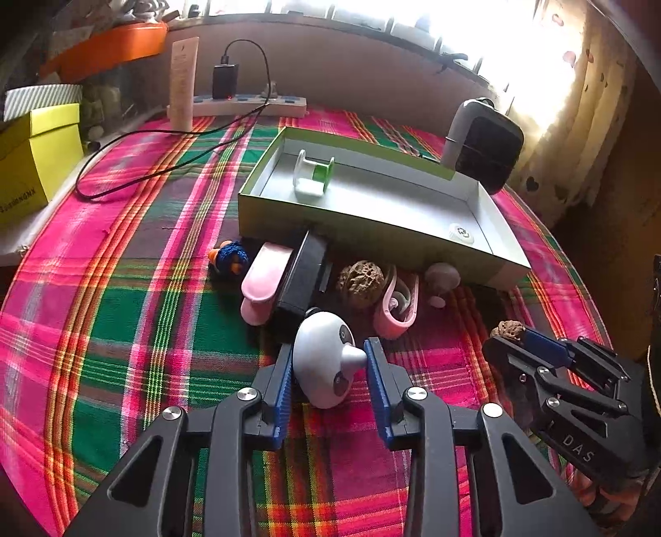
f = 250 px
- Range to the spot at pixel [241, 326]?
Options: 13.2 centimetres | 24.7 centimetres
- 13.2 centimetres
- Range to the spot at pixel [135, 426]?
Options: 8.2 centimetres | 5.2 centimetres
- 8.2 centimetres
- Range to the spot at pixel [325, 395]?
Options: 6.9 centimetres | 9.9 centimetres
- 9.9 centimetres
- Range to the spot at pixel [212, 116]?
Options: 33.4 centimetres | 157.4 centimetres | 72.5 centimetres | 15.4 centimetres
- 33.4 centimetres
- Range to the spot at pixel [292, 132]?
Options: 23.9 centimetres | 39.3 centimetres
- 23.9 centimetres
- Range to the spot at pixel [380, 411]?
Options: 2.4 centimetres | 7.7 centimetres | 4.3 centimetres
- 7.7 centimetres
